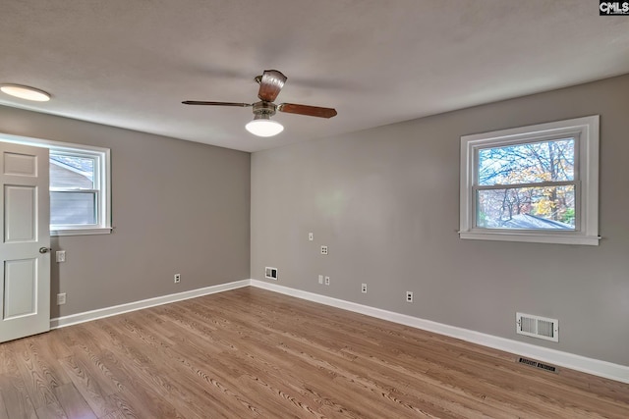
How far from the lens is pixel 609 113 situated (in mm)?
2477

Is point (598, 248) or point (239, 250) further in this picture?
point (239, 250)

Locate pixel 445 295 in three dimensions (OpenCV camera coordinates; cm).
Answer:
(147, 97, 335)

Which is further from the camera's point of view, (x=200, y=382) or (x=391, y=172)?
(x=391, y=172)

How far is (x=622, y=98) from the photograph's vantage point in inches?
95.6

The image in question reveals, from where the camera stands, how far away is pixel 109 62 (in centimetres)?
221

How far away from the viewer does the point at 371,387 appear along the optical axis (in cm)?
233

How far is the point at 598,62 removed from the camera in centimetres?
221

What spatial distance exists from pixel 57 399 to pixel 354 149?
382 cm

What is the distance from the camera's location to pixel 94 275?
375 centimetres

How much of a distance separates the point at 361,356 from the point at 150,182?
142 inches

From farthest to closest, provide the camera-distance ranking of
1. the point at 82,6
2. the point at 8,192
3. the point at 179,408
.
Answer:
1. the point at 8,192
2. the point at 179,408
3. the point at 82,6

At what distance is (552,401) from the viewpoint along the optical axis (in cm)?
216

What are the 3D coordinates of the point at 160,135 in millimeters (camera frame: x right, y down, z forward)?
(-2234, -1070, 4340)

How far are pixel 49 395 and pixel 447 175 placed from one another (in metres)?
4.02

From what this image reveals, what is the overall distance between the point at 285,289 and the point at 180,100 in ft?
10.7

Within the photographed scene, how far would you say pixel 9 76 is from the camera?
7.88 ft

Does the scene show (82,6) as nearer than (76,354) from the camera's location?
Yes

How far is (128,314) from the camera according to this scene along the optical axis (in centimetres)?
390

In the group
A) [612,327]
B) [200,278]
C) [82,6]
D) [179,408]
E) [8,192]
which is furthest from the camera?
[200,278]

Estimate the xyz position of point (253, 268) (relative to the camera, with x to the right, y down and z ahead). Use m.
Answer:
(-1.14, 1.09, 5.54)

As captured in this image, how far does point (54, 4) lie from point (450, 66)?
250 cm

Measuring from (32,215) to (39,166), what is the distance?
1.78ft
